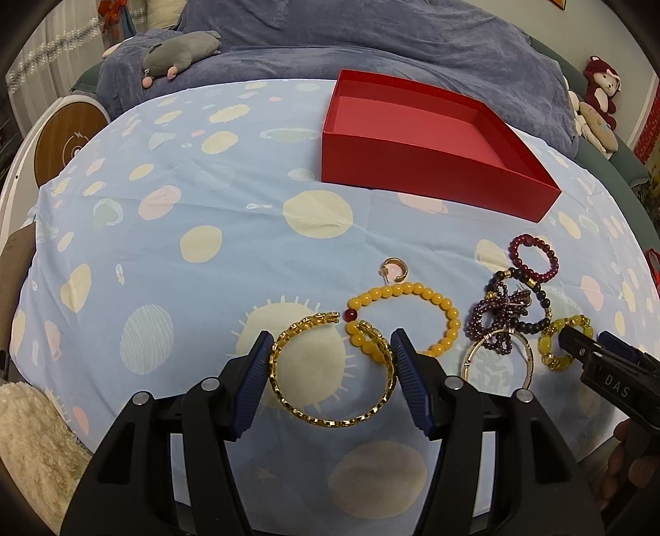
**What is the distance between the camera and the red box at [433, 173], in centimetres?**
About 18.5 cm from the camera.

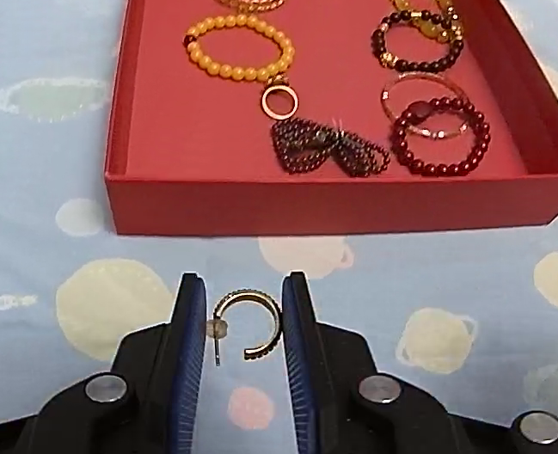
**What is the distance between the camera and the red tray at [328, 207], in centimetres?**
About 23.2 cm from the camera.

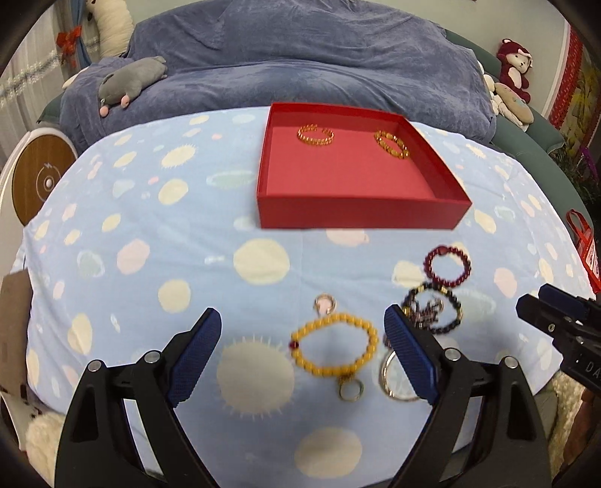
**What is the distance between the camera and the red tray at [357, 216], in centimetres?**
About 22.5 cm from the camera.

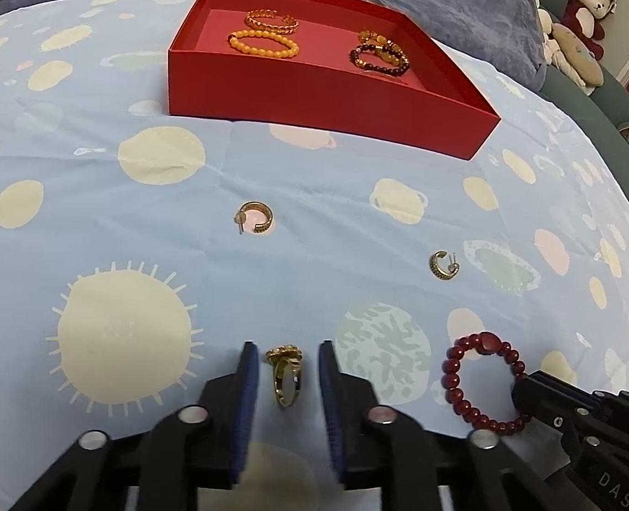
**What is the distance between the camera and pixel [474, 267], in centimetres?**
About 19.6 cm from the camera.

